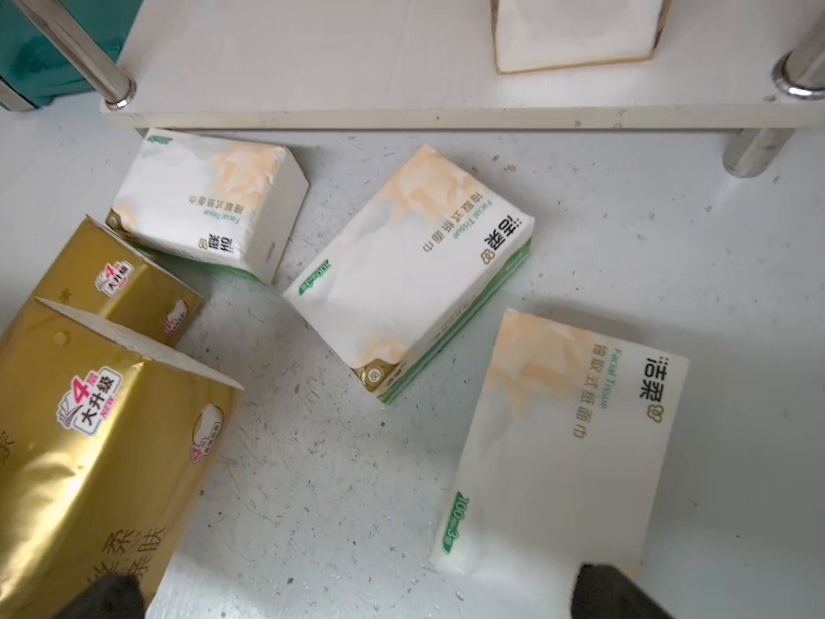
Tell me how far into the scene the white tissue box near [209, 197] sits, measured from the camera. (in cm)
33.5

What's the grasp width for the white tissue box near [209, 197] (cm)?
8.9

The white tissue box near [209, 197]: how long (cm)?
13.9

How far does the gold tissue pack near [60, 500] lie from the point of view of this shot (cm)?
17.0

